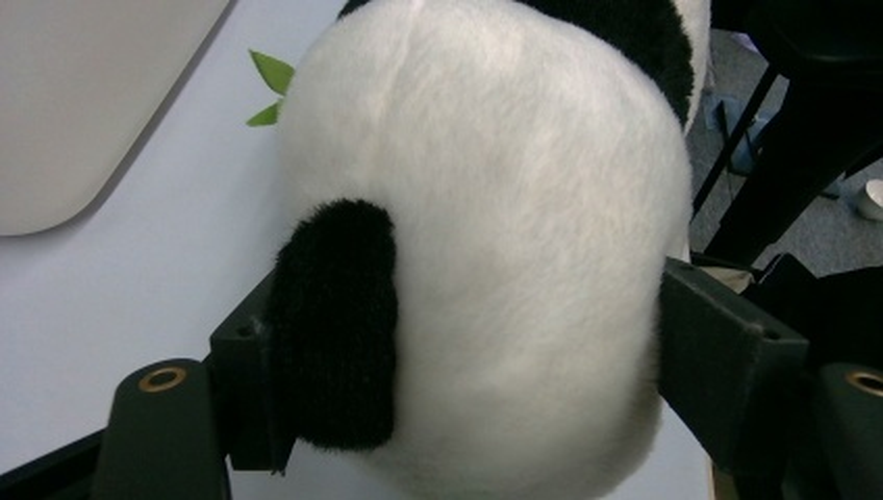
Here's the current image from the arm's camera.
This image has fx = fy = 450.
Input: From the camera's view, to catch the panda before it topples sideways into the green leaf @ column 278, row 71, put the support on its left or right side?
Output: Left.
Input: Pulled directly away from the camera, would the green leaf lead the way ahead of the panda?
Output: Yes.
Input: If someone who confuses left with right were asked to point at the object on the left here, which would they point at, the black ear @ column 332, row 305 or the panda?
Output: The panda.
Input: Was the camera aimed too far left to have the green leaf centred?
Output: No.
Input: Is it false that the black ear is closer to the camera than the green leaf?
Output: No.
